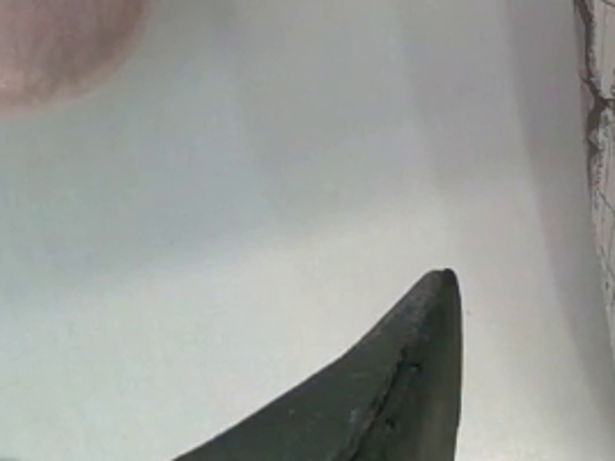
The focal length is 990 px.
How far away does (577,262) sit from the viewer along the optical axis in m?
0.204

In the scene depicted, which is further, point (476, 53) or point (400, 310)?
point (476, 53)

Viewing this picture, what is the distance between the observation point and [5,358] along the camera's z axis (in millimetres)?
206

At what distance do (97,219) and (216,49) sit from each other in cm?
3.9

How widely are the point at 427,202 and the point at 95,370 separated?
71mm

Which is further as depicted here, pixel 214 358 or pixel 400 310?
pixel 214 358

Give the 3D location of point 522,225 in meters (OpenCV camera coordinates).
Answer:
(0.044, -0.001, 0.203)

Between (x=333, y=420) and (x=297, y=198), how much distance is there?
0.112m

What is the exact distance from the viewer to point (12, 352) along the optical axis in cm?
20.6

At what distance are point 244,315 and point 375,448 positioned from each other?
0.396 ft

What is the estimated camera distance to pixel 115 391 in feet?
0.680

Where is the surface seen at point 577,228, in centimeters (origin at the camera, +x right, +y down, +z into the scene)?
(5.6, 0.0, 20.3)

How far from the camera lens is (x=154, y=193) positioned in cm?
20.3

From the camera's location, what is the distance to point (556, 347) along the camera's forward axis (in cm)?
20.6

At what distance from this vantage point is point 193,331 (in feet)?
0.675

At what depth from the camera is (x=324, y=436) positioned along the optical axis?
0.089m

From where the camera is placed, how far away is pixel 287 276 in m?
0.205

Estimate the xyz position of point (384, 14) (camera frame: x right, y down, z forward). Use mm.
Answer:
(15, -43, 199)

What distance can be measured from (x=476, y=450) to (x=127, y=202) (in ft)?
0.281

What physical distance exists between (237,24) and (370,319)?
6.4cm
